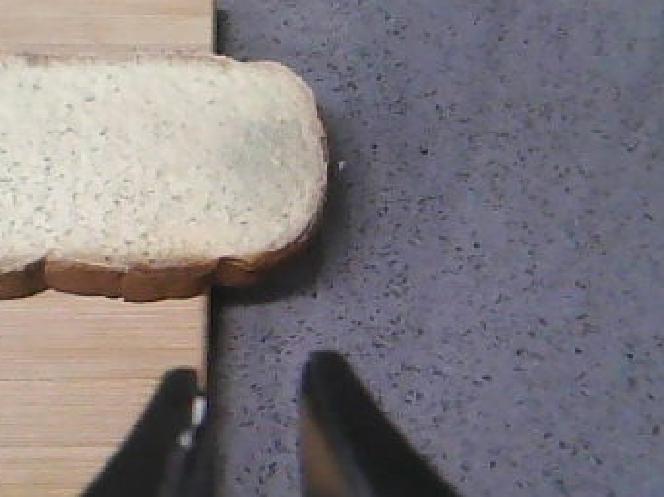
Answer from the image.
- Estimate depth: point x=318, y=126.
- roughly 35.8 cm
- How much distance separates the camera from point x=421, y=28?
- roughly 44.2 cm
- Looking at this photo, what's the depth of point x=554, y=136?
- roughly 40.7 cm
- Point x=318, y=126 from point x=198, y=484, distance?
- roughly 27.3 cm
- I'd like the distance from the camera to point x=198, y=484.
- roughly 9.3 cm
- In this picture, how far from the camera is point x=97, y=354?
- roughly 31.5 cm
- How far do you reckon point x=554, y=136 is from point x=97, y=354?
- roughly 21.0 cm
